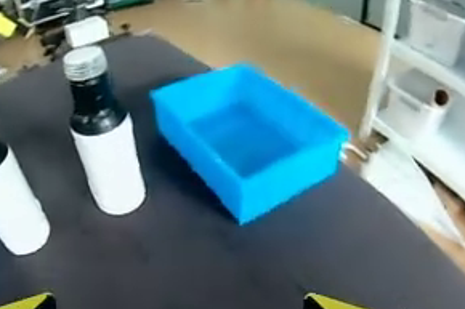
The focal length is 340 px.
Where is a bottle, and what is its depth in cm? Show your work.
Pixel: (101, 124)
Edge pixels: (72, 138), (132, 123)
Span in pixels = √((132 − 72)² + (138 − 123)²) = 62 px
Real span ≈ 6.4 cm
Distance = focal length × real span ÷ span in pixels = 340 × 6.4 ÷ 62 = 35.1 cm
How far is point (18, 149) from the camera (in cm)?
51.7
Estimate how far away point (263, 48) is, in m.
2.494
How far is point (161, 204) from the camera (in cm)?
41.8
